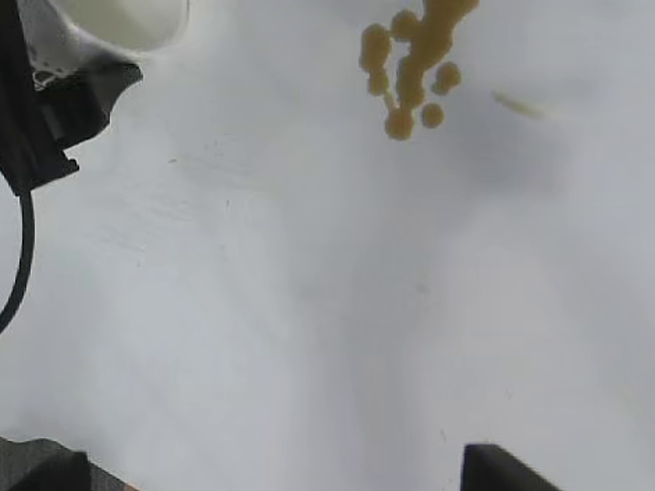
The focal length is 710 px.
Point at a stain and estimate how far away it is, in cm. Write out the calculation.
Location: (429, 34)
Opposite edges: (361, 53), (460, 75)
Size in pixels = sqrt((460 - 361)^2 + (75 - 53)^2) = 101 px
Actual size ≈ 4.3 cm
Distance from the camera = focal length * actual size / size in pixels = 710 * 4.3 / 101 = 30.2 cm
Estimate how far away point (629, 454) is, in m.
0.275
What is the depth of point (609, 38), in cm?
24.7
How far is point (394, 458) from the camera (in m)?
0.329
